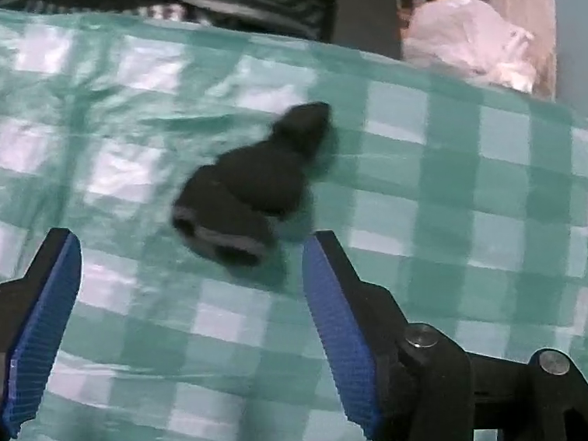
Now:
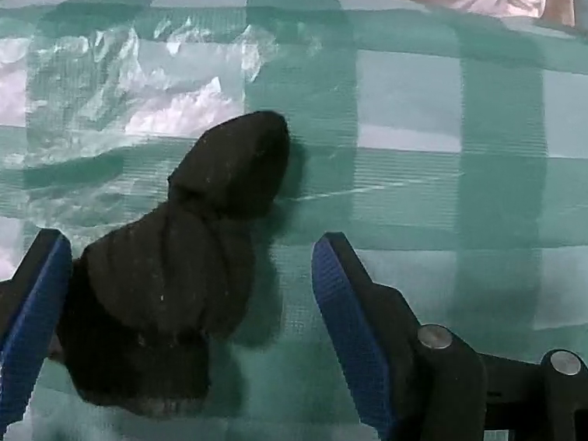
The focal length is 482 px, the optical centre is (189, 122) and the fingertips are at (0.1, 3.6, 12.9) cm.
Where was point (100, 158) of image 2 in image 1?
[218, 118]
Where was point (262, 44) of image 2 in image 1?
[319, 70]
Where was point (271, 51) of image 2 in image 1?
[323, 74]
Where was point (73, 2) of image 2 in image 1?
[202, 30]
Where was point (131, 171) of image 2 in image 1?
[235, 128]
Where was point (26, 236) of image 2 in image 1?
[162, 161]
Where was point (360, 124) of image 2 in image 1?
[367, 119]
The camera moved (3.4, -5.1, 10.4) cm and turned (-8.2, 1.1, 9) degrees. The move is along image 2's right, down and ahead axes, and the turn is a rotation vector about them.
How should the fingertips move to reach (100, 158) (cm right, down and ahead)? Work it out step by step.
Match in image 1: (218, 118)
Lens distortion: small
Corrected for the turn = (218, 118) rotated by (8.2, -1.1, -9) degrees = (203, 45)
Parallax in y = 45 - 158 = -113 px
Pixels from centre = 45 - 122 = -77 px
Depth = (focal length * move down - pixels from centre * move ahead) / parallax = (482 * (-5.1) - (-77) * 10.4) / (-113) = (-2458.2 - (-800.8)) / (-113) = -1657.4 / (-113) = 14.7 cm
Right of the camera = (x - centre x) * depth / focal length = (100 - 189) * 14.7 / 482 = -2.7 cm
Down from the camera = (y - centre y) * depth / focal length = (158 - 122) * 14.7 / 482 = 1.1 cm
From the fingertips = (right, down, depth) - fingertips = (-2.7, 1.1, 14.7) - (0.1, 3.6, 12.9) = (-2.8, -2.5, 1.8) cm
Between the fingers? no
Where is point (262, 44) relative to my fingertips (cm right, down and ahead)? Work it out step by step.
Match in image 1: (319, 70)
Lens distortion: small
Corrected for the turn = (319, 70) rotated by (8.2, -1.1, -9) degrees = (297, -20)
Parallax in y = -20 - 44 = -64 px
Pixels from centre = -20 - 122 = -142 px
Depth = (focal length * move down - pixels from centre * move ahead) / parallax = (482 * (-5.1) - (-142) * 10.4) / (-64) = (-2458.2 - (-1476.8)) / (-64) = -981.4 / (-64) = 15.3 cm
Right of the camera = (x - centre x) * depth / focal length = (262 - 189) * 15.3 / 482 = 2.3 cm
Down from the camera = (y - centre y) * depth / focal length = (44 - 122) * 15.3 / 482 = -2.5 cm
From the fingertips = (right, down, depth) - fingertips = (2.3, -2.5, 15.3) - (0.1, 3.6, 12.9) = (2.2, -6.1, 2.4) cm
Between the fingers? no
